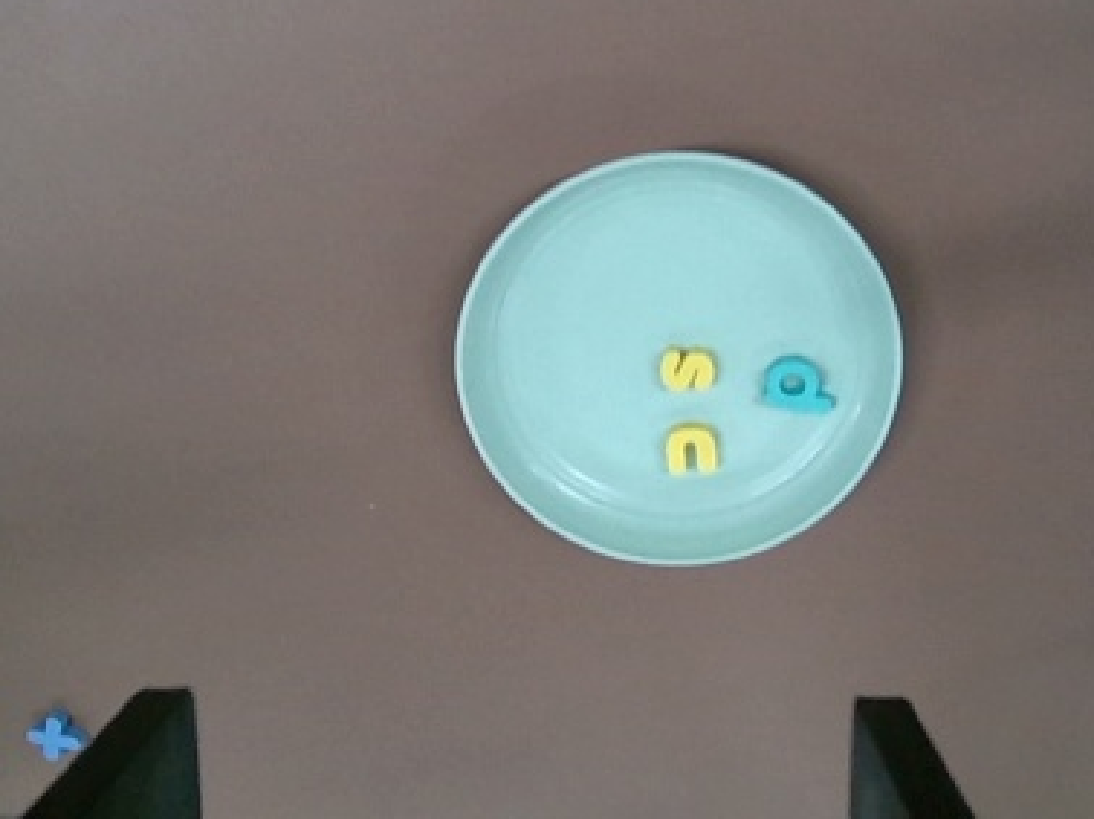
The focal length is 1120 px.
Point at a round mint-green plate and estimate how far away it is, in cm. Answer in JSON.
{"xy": [649, 253], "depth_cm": 50.2}
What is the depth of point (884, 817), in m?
0.131
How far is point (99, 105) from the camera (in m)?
0.499
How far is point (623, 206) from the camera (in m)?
0.494
